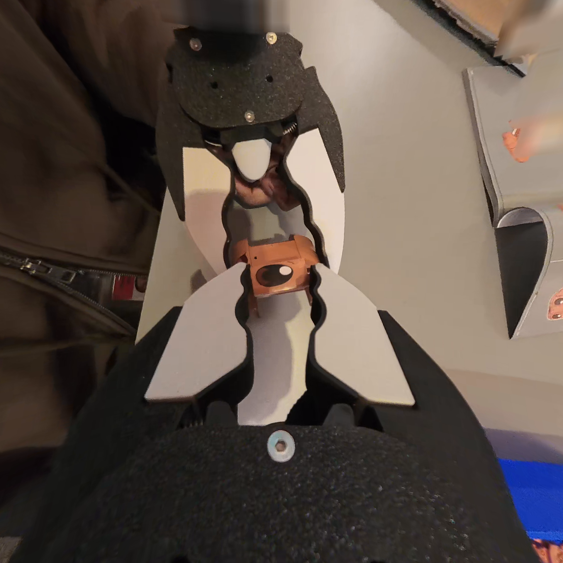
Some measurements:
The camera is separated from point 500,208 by 26.8 cm.
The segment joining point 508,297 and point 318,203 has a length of 28.4 cm.
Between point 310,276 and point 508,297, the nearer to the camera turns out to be point 310,276.
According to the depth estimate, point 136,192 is 24.0 cm from the camera.
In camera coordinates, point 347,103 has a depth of 26.7 cm.
